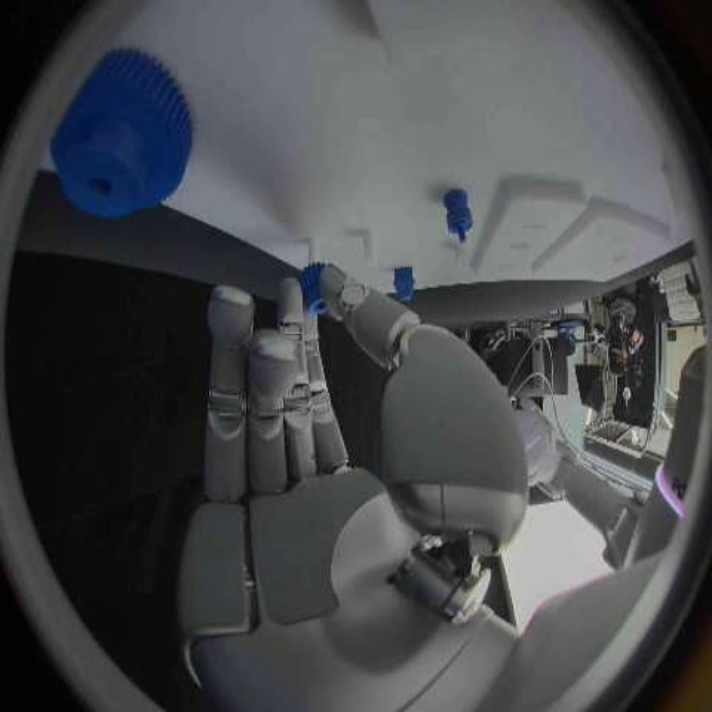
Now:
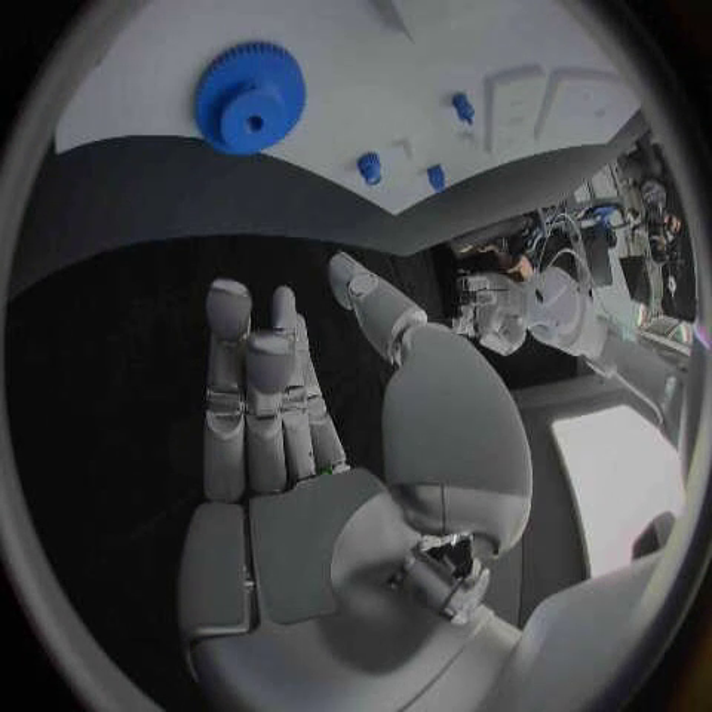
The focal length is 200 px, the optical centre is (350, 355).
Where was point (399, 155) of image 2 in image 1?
[356, 248]
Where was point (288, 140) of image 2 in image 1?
[187, 198]
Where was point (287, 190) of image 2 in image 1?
[206, 251]
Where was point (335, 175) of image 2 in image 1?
[267, 251]
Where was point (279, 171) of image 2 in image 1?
[188, 230]
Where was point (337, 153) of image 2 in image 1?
[264, 227]
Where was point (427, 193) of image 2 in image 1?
[391, 291]
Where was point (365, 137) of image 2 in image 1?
[305, 215]
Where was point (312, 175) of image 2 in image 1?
[235, 244]
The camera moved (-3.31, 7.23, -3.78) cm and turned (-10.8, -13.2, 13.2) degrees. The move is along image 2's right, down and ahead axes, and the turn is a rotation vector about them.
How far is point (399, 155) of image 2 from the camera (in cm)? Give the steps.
Match in image 1: (356, 248)
Lens distortion: too large to triangulate
Depth ≈ 16.6 cm
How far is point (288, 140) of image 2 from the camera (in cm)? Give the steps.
Match in image 1: (187, 198)
Lens distortion: too large to triangulate
Depth ≈ 11.4 cm
